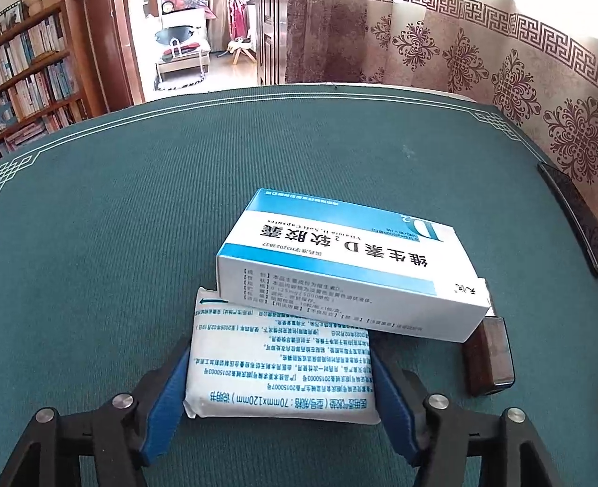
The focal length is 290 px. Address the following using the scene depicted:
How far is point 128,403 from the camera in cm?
6.4

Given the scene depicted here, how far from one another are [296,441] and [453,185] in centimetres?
21.1

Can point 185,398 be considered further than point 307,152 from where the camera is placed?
No

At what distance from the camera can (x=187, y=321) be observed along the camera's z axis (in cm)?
12.4

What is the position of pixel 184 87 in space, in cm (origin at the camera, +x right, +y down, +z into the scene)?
(-117.5, -168.8, 259.4)

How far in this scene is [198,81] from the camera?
2.72 meters

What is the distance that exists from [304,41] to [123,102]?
113.5 centimetres

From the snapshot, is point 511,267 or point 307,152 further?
point 307,152

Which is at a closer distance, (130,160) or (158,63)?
(130,160)

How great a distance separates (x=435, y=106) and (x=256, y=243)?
337 mm

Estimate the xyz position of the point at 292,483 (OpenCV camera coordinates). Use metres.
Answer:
(-0.001, 0.092, 0.084)

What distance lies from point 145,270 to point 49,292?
0.225ft

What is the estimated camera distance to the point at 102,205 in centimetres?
16.8

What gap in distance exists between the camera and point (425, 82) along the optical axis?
513mm

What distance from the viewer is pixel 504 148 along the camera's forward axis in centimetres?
27.7

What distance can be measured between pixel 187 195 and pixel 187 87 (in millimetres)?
3101

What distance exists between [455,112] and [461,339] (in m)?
0.33

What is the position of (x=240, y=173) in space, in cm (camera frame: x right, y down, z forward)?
(-3.9, -4.8, 19.3)

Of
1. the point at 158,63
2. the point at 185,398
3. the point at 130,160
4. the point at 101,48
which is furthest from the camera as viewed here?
the point at 158,63

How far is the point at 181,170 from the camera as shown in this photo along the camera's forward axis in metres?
0.19

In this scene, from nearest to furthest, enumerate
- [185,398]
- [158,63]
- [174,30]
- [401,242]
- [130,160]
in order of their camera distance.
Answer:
1. [185,398]
2. [401,242]
3. [130,160]
4. [174,30]
5. [158,63]

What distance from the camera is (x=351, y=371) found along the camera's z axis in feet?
0.32

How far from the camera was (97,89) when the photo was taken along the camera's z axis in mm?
1037
